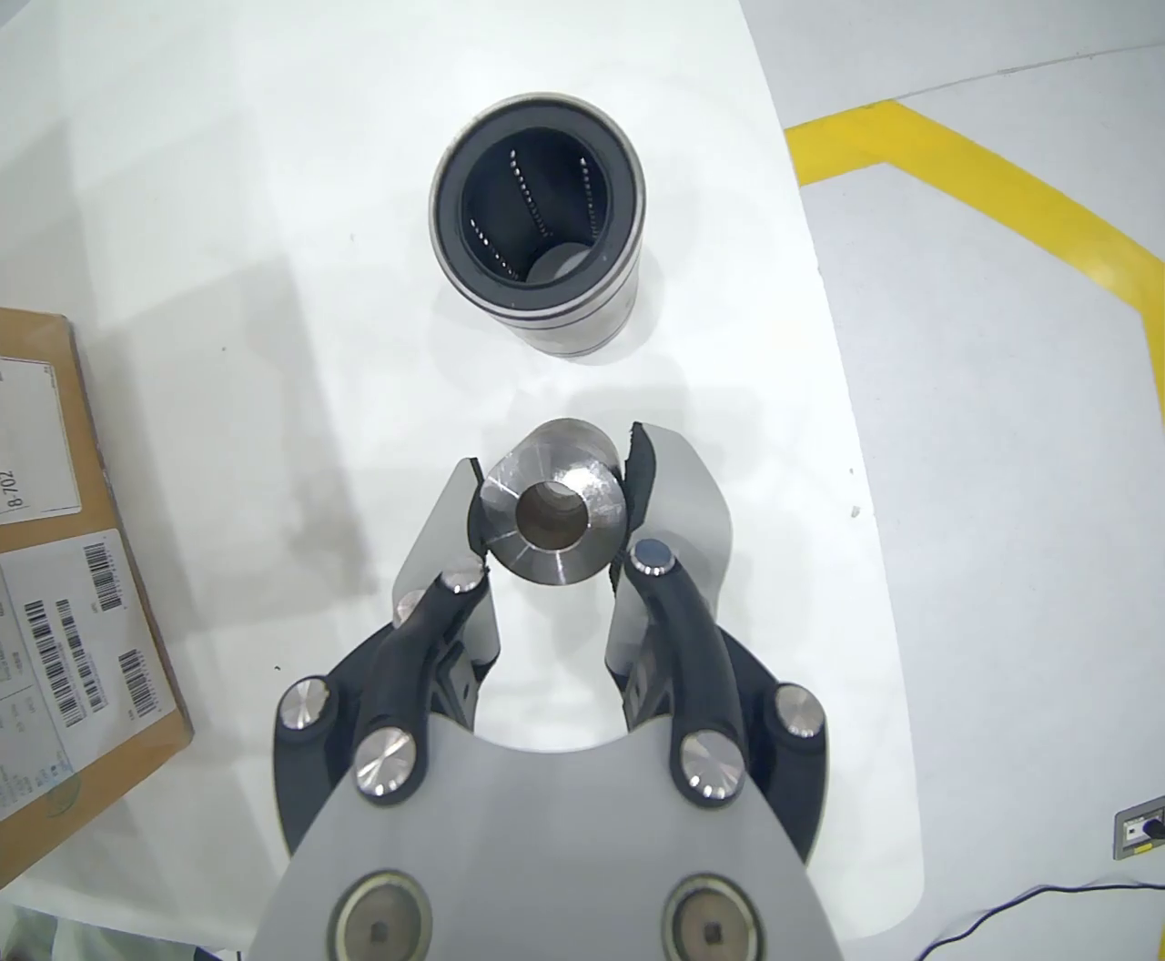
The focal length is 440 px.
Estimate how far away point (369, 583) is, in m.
0.191
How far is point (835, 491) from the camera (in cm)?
15.4
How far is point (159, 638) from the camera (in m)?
0.214
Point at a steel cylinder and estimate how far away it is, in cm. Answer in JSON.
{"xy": [592, 483], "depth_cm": 9.7}
